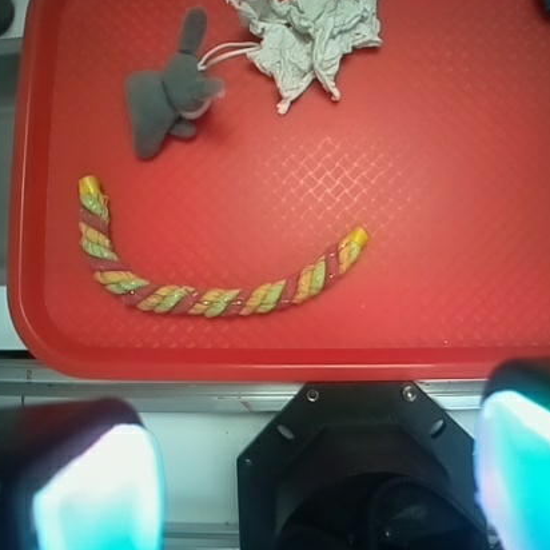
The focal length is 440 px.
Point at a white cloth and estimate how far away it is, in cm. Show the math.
Pixel: (311, 28)
Opposite edges: (250, 59), (375, 13)
Span in the image = √((375 - 250)² + (59 - 13)²) = 133 px
True span ≈ 8.7 cm
Distance = focal length · true span / span in the image = 440 · 8.7 / 133 = 28.8 cm
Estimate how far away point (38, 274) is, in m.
0.276
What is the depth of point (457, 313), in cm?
28.5
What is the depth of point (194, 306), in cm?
27.4
